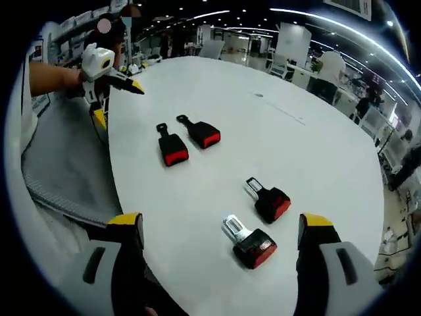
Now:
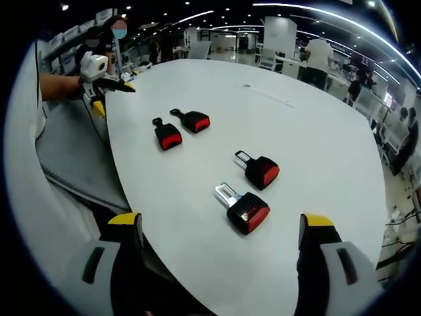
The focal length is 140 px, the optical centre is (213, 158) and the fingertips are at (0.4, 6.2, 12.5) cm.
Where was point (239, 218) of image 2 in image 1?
[245, 253]
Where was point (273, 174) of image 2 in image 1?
[284, 208]
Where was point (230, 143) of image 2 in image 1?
[240, 163]
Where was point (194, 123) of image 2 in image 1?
[203, 138]
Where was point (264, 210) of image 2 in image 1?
[271, 247]
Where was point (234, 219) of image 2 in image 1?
[240, 254]
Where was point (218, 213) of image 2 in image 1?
[223, 245]
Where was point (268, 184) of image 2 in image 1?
[277, 217]
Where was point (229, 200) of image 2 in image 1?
[237, 234]
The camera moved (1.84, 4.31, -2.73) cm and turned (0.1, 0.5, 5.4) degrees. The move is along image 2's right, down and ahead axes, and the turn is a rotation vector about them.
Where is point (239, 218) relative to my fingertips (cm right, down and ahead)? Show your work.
Same point in image 1: (245, 253)
Lens distortion: too large to triangulate
Estimated depth ≈ 17.8 cm
Right of the camera ≈ 3.6 cm
Down from the camera ≈ 8.4 cm
Offset = (right, down, depth) − fingertips = (3.6, 8.4, 17.8) − (0.4, 6.2, 12.5) = (3.2, 2.2, 5.3) cm
Would the fingertips close on that exact spot? no
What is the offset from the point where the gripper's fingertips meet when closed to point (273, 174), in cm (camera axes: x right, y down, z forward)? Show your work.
Same point in image 1: (284, 208)
Lens distortion: too large to triangulate
Estimated depth ≈ 23.7 cm
Right of the camera ≈ 10.9 cm
Down from the camera ≈ 3.1 cm
Offset = (right, down, depth) − fingertips = (10.9, 3.1, 23.7) − (0.4, 6.2, 12.5) = (10.5, -3.1, 11.2) cm
Would the fingertips close on that exact spot? no
